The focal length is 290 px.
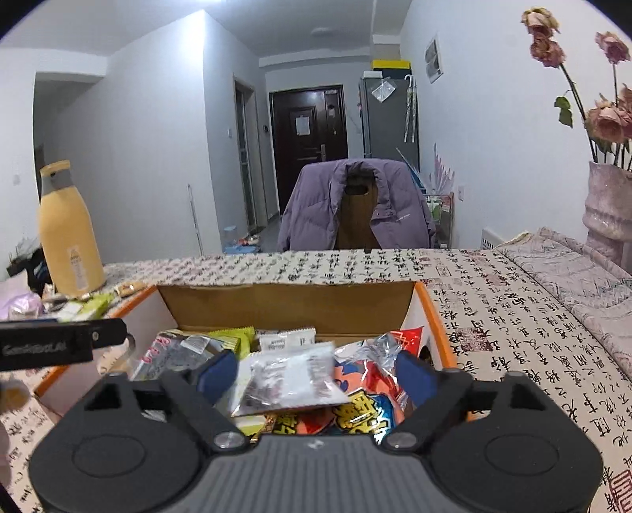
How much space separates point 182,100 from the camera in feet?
7.117

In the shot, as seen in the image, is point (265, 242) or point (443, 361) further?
point (265, 242)

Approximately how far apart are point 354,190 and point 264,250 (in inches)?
83.46

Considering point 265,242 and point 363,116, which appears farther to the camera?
point 265,242

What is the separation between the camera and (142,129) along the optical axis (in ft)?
7.513

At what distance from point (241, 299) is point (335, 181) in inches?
34.25

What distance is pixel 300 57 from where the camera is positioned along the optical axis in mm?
3438

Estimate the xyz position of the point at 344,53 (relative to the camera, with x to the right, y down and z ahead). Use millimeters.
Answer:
(410, -3453, 3366)

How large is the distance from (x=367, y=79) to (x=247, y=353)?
3.025 m

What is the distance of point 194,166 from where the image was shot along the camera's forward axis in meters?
2.448

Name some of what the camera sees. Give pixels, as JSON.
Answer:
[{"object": "white sachet", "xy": [286, 340]}, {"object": "folded quilt", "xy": [573, 276]}]

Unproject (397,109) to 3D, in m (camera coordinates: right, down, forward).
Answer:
(0.797, -1.740, 2.465)

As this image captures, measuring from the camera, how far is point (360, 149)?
4.248 metres

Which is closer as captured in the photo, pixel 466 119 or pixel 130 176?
pixel 466 119

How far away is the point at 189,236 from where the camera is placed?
2.738m

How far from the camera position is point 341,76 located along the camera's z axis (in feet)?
12.171

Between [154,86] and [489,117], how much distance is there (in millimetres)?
2915

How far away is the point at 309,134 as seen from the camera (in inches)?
165.73
